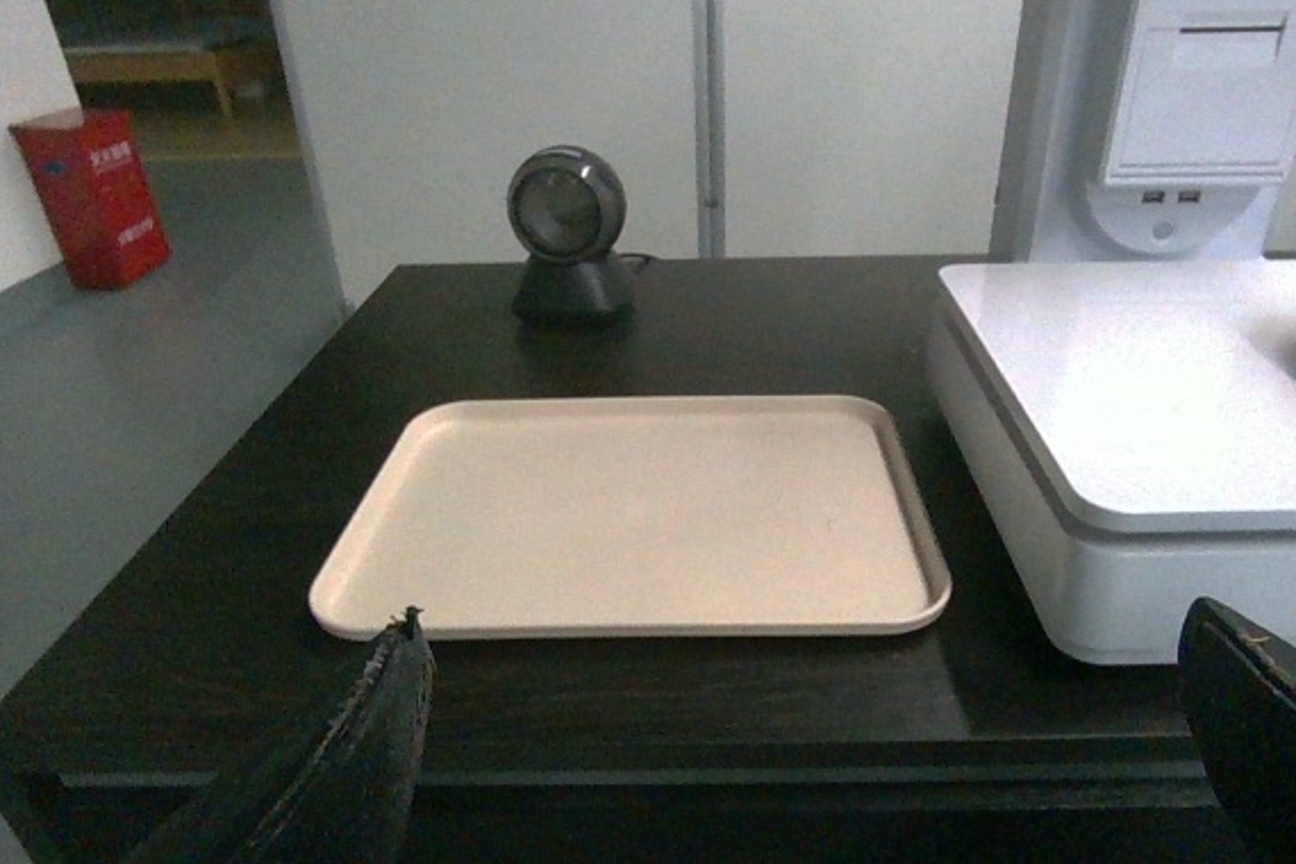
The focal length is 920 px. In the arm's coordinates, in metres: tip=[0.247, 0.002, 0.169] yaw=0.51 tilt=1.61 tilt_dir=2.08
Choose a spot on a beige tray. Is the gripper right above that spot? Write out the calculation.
Beige tray: pixel (651, 510)
Spot straight below the gripper: below the picture
Gap right in the picture ≈ -0.046 m
Gap up in the picture ≈ 0.350 m
Picture right, in the arm's axes = (cos(yaw), sin(yaw)) = (cos(0.51), sin(0.51)) = (0.873, 0.488)
Picture up, in the arm's axes = (-sin(yaw), cos(yaw)) = (-0.488, 0.873)
Move = gap right × picture right + gap up × picture up = -0.046 × (0.873, 0.488) + 0.350 × (-0.488, 0.873) = (-0.211, 0.283) m
Target = tip + move = (0.247, 0.002) + (-0.211, 0.283) = (0.036, 0.285) m
Length of the move = √((-0.211)² + 0.283²) = 0.353 m
Lined up (within 0.02 m)? 0.353 ≥ 0.02, so no
